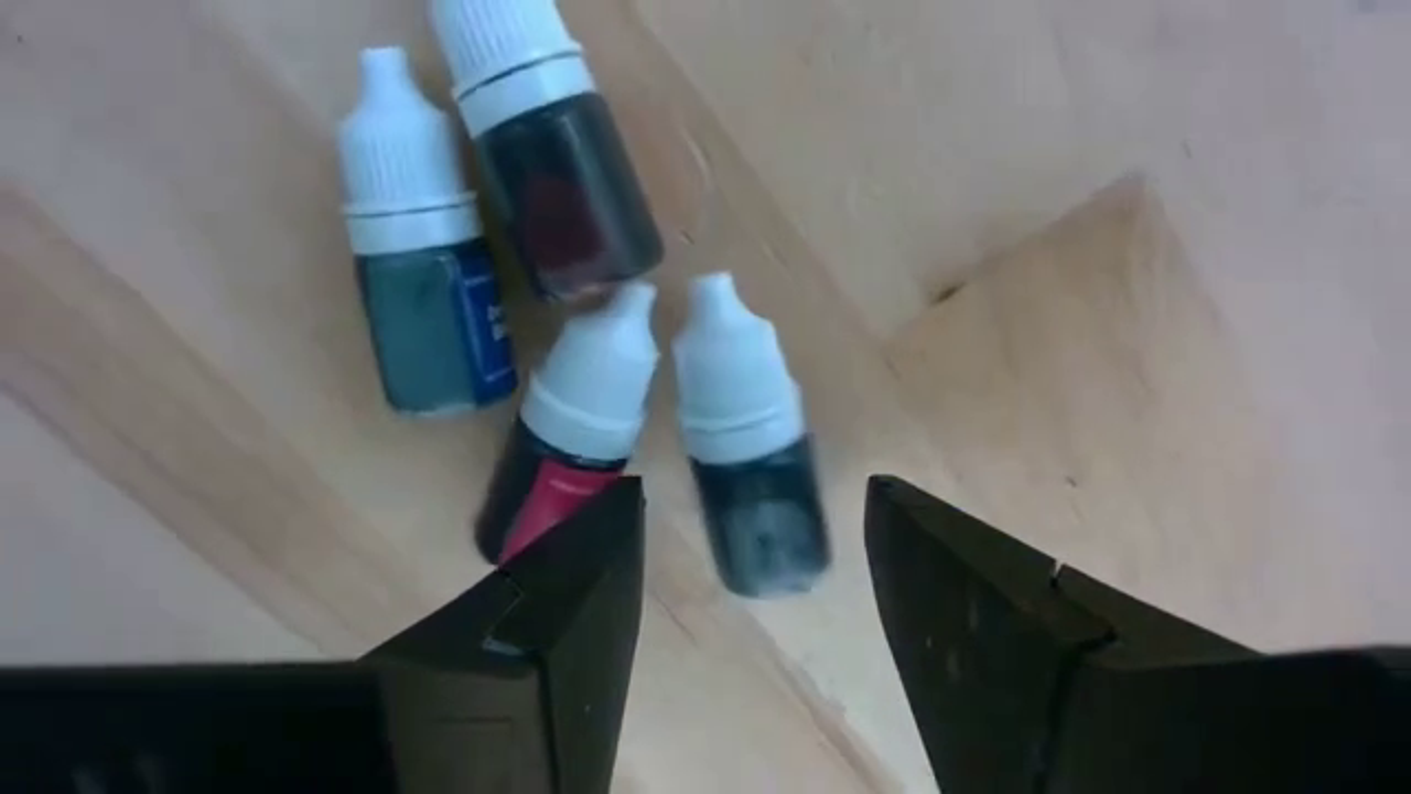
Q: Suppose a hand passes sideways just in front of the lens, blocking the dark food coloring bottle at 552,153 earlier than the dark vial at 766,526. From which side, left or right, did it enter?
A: Left
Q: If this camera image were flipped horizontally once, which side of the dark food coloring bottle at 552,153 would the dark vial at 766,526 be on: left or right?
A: Left
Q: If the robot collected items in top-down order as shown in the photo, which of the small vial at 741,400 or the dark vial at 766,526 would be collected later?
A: The dark vial
